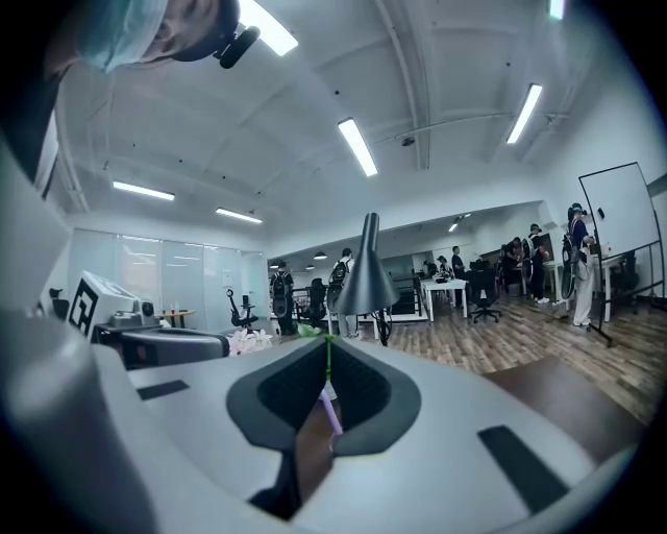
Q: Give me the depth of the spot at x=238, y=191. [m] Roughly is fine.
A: 3.45
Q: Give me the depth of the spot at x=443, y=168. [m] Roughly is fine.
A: 2.82
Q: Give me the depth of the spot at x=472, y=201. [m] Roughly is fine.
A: 2.54
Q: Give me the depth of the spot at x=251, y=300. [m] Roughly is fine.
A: 4.56
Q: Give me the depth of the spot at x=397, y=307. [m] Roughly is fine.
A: 3.95
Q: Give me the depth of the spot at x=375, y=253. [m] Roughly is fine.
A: 0.36
